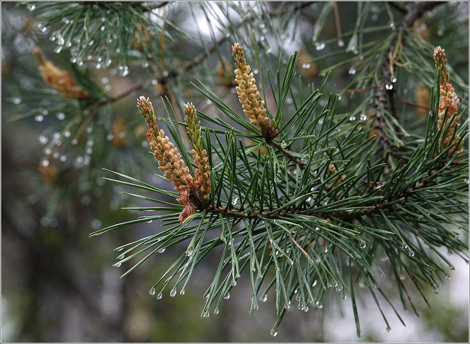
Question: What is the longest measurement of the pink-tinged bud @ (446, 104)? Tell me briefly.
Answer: Maybe 5.7 cm.

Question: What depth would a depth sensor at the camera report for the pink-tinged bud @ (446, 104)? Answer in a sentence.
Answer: It's 23.3 cm away.

